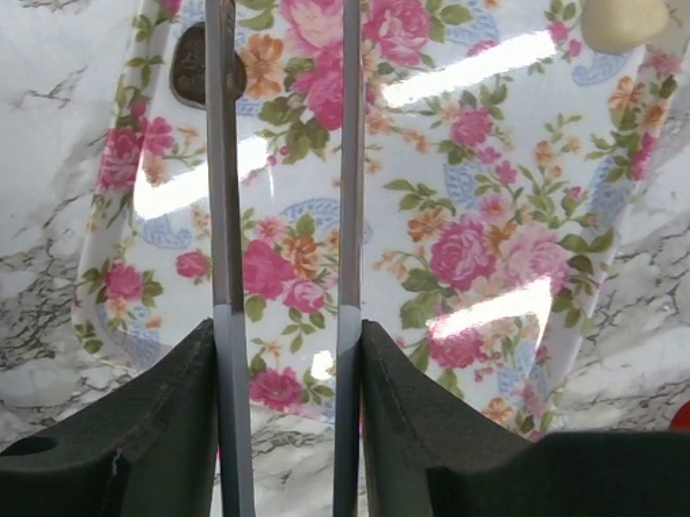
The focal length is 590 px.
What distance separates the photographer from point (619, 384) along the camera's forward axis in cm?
28.2

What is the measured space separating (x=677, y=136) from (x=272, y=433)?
0.224 m

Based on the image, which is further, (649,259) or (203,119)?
(649,259)

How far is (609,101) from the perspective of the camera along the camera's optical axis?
0.253 metres

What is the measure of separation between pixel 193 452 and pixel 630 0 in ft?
0.765

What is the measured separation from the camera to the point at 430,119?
0.249 m

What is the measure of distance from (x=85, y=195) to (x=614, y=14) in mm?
229

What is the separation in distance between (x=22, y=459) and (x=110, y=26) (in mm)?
217

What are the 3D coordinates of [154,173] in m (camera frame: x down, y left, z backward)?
(-0.036, 0.080, -0.245)

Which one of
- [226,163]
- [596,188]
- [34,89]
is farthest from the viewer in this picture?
[596,188]

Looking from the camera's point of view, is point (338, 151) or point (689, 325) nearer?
point (338, 151)

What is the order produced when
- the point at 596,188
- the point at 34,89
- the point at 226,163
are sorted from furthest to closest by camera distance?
1. the point at 596,188
2. the point at 34,89
3. the point at 226,163

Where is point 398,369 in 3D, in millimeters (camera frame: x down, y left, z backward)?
(20, -10, -108)

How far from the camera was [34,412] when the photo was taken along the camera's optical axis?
0.863 feet

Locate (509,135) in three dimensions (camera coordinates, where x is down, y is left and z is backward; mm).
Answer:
(-52, -69, -252)

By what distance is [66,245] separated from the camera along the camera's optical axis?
0.821ft

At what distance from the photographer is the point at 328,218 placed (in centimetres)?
25.3

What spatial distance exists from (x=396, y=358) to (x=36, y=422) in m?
0.220

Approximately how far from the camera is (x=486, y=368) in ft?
0.891

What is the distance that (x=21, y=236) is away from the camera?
9.76 inches

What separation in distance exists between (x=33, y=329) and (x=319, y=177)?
0.144 metres

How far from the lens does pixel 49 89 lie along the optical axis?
23.8 cm
